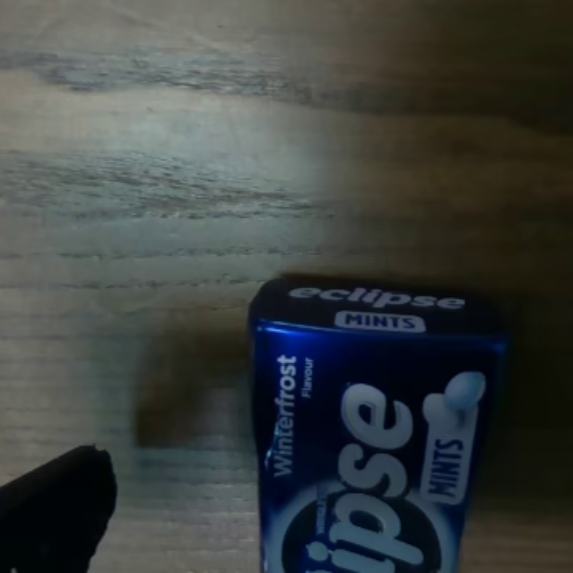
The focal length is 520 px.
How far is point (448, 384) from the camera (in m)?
0.07
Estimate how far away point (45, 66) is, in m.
0.08
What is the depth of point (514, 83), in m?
0.08
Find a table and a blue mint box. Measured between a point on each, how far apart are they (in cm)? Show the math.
Table: pixel (45, 191), depth ≈ 8.9 cm
Blue mint box: pixel (379, 414), depth ≈ 7.6 cm
Difference in the image plane ≈ 6.7 cm
Depth difference = 8.9 - 7.6 = 1.3 cm
Straight-line distance = √(difference in the image plane² + depth difference²) = √(6.7² + 1.3²) = 6.8 cm
